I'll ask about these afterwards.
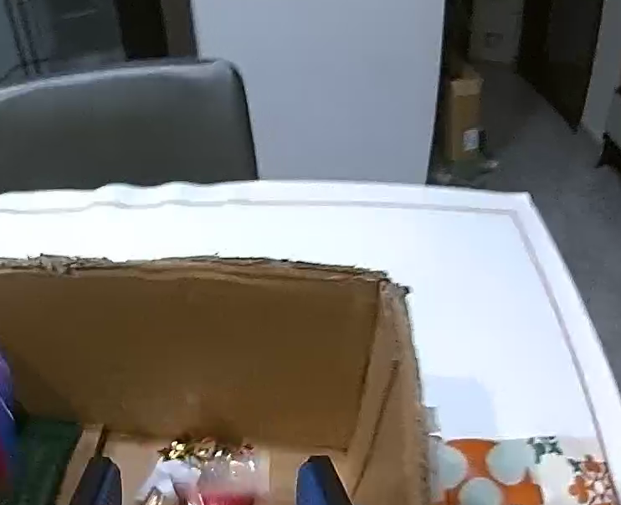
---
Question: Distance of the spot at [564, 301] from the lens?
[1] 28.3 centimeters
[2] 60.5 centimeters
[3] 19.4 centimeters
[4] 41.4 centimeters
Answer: 4

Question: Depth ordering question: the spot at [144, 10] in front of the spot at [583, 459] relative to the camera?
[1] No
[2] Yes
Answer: 1

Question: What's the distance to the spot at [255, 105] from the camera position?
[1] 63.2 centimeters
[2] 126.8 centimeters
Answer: 2

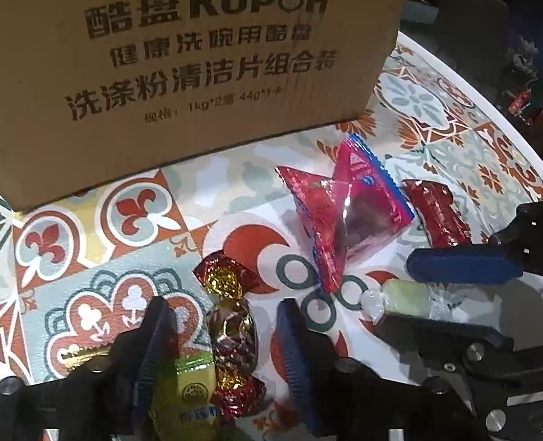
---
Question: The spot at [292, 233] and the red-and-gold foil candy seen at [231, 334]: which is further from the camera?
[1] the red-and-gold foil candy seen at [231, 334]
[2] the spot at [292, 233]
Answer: 2

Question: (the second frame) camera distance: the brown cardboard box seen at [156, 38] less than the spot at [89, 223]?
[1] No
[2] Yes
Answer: 2

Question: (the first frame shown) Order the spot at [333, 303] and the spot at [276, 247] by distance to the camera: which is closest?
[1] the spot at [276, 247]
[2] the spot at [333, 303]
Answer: 2

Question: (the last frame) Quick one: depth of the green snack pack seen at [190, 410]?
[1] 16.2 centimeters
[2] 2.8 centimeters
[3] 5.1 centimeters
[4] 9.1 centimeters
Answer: 4

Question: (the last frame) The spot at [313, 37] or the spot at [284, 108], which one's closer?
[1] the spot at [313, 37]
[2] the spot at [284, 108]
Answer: 1

